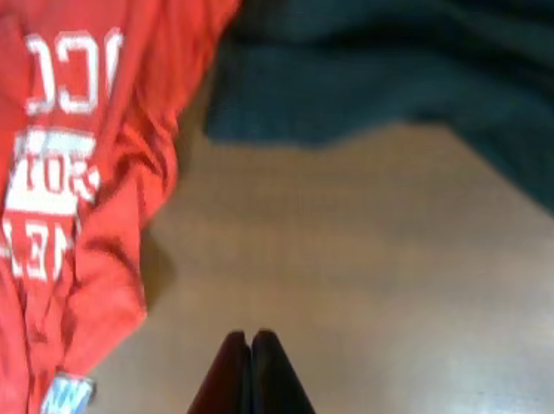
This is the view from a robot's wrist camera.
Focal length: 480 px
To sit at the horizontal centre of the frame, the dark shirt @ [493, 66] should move left.
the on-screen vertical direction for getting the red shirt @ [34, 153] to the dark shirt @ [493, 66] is up
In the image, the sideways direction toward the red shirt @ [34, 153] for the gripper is left.
